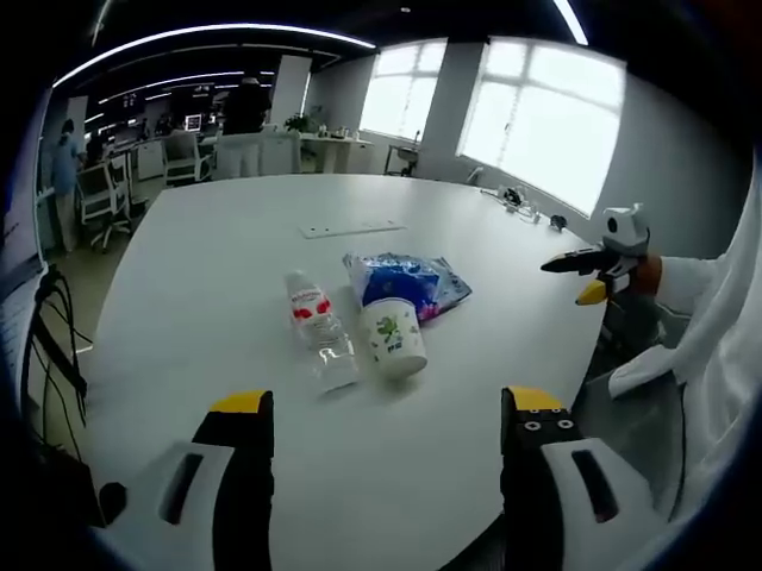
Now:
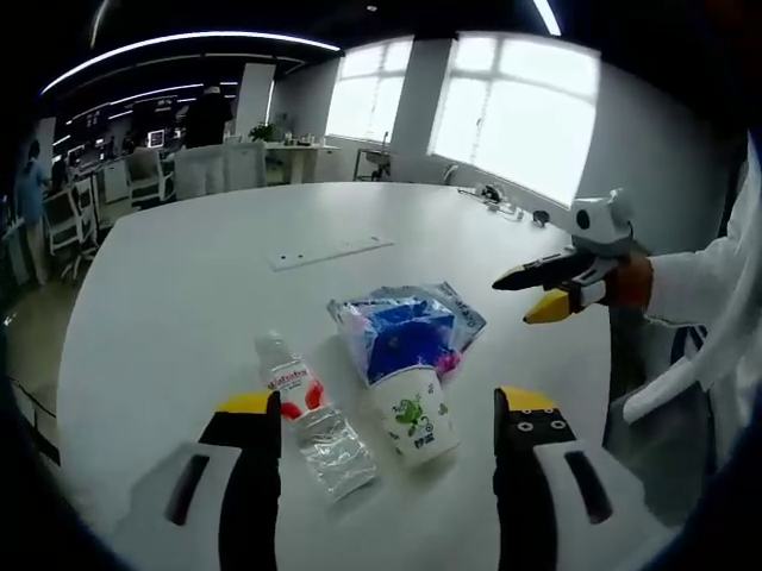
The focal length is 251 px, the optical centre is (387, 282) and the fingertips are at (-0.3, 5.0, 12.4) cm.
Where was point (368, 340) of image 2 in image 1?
[366, 276]
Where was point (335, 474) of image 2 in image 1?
[328, 368]
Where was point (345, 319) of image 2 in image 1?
[354, 265]
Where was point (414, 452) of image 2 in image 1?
[387, 357]
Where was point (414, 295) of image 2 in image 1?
[412, 261]
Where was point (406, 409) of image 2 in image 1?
[385, 324]
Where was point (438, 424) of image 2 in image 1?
[407, 338]
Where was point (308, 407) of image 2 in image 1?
[318, 312]
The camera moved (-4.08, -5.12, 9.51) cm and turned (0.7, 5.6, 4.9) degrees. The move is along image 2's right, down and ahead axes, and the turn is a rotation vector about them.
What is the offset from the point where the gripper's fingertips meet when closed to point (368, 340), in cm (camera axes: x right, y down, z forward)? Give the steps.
In image 1: (366, 276)
Lens distortion: small
With the camera's turn undone = (366, 276) rotated by (-0.7, -5.6, -4.9) degrees = (341, 282)
Disparity in y = 282 - 340 = -58 px
Pixels from centre = 282 - 282 = 0 px
Depth = (focal length · move down - pixels from centre · move ahead) / disparity = (251 · (-5.12) - 0 · 9.51) / (-58) = (-1285.12 - 0) / (-58) = -1285.12 / (-58) = 22.2 cm
Right of the camera ≈ -1.8 cm
Down from the camera ≈ 5.3 cm
From the fingertips = (right, down, depth) - fingertips = (-1.8, 5.3, 22.2) - (-0.3, 5.0, 12.4) = (-1.5, 0.3, 9.8) cm
Between the fingers? no
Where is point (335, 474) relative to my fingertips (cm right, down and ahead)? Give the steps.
In image 1: (328, 368)
Lens distortion: too large to triangulate
Depth by eye ≈ 14.5 cm
Right of the camera ≈ -4.0 cm
Down from the camera ≈ 14.4 cm
From the fingertips = (right, down, depth) - fingertips = (-4.0, 14.4, 14.5) - (-0.3, 5.0, 12.4) = (-3.7, 9.4, 2.1) cm
Between the fingers? no
